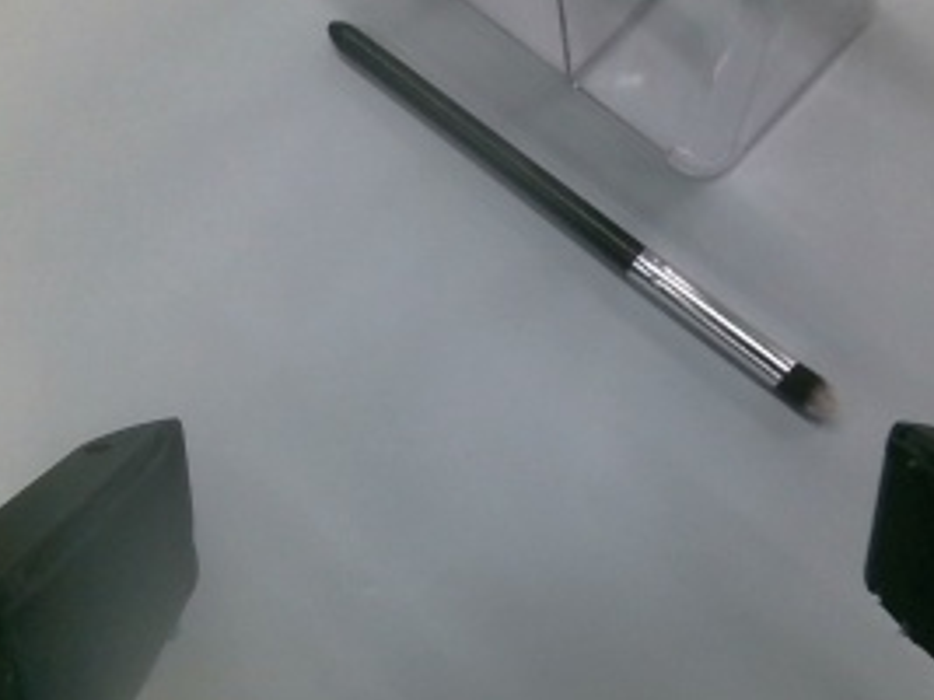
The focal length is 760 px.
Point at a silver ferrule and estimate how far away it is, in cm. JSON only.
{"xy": [711, 323], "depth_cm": 16.8}
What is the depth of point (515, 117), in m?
0.186
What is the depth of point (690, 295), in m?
0.169
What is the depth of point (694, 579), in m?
0.162
